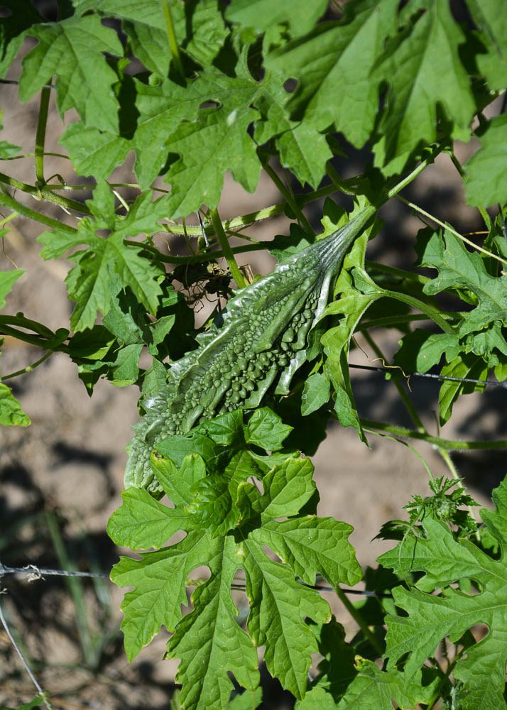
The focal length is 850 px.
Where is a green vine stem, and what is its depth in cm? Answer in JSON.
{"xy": [418, 421], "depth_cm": 44.1}
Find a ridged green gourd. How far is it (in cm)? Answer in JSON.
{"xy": [242, 350], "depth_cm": 35.2}
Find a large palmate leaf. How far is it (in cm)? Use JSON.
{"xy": [342, 333], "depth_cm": 34.2}
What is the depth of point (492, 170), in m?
0.29
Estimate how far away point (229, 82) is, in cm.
31.4
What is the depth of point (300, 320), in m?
0.35
